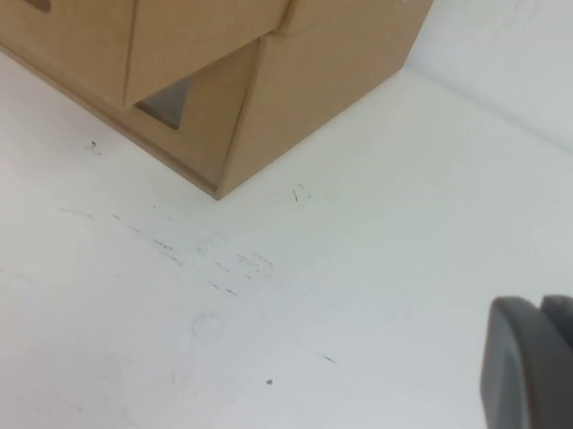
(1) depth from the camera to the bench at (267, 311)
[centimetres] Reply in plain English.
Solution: Close to 44.5 cm.
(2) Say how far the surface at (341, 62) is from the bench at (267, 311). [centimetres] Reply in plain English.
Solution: Best guess: 23.0 cm.
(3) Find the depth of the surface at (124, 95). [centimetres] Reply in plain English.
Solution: The depth is 30.8 cm.
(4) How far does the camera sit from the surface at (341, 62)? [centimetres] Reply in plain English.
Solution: Roughly 56.0 cm.
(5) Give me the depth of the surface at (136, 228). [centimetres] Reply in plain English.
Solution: Roughly 46.7 cm.
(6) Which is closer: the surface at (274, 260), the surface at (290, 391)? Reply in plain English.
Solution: The surface at (290, 391), I think.
